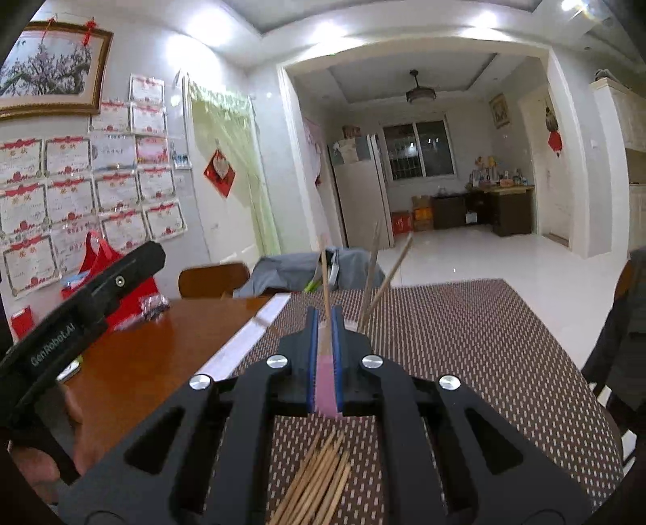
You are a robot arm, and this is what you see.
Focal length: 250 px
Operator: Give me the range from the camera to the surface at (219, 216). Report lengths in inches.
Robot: It's roughly 72.8 in from the lens.
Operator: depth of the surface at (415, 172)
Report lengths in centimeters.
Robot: Roughly 445.4 cm.
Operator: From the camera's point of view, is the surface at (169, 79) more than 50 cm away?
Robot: Yes
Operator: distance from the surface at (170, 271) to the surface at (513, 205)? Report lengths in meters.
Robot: Roughly 4.142 m in a straight line.
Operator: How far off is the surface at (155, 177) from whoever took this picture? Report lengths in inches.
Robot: About 45.0 in.
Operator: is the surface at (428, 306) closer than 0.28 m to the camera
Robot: No
